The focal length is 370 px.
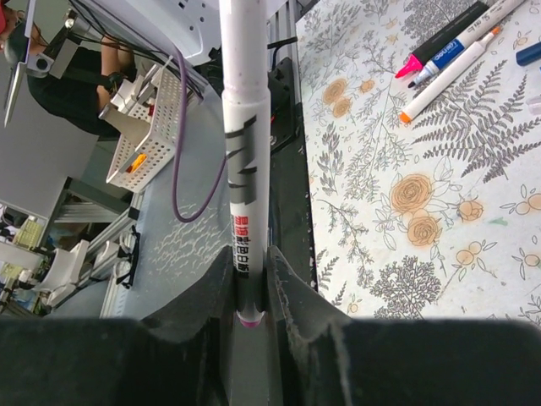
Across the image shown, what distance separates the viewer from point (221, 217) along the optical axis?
1.848 ft

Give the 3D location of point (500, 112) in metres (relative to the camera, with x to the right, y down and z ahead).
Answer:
(0.191, -0.075, 0.311)

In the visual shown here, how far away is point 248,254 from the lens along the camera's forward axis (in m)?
0.113

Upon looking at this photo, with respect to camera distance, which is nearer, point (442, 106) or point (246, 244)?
point (246, 244)

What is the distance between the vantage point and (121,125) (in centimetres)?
88.7

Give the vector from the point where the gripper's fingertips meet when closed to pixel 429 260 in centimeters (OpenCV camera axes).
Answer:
(13.6, 2.7, 15.0)

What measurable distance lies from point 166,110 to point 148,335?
0.894 meters

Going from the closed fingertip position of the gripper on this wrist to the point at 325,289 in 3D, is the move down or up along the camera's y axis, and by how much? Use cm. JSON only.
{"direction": "down", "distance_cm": 6.5}

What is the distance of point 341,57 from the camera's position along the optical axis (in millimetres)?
521

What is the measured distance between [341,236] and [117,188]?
7.897ft

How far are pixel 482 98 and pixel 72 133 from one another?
2528 millimetres

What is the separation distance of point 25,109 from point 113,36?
180.2cm

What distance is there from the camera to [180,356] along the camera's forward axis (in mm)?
46

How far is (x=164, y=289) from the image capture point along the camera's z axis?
1.966 ft

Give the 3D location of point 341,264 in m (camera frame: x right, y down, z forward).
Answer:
(0.069, 0.060, 0.363)

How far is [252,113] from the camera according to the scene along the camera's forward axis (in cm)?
8.6

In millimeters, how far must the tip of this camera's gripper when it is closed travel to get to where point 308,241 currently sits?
265

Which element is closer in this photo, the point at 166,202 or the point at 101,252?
the point at 166,202

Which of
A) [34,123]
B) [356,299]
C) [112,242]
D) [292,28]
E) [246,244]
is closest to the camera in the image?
[246,244]

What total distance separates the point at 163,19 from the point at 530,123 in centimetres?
39.3

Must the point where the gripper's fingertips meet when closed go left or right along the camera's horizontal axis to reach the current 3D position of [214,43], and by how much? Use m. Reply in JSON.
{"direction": "left", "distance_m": 0.064}

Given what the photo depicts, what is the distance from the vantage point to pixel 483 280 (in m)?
0.265

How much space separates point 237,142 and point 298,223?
13.71 inches

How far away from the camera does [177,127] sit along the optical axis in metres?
0.857

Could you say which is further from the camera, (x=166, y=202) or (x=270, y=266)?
(x=166, y=202)

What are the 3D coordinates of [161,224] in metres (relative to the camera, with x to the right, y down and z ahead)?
(-0.220, 0.044, 0.728)

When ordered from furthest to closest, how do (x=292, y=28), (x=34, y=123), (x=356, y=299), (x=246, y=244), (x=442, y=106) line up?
1. (x=34, y=123)
2. (x=292, y=28)
3. (x=442, y=106)
4. (x=356, y=299)
5. (x=246, y=244)
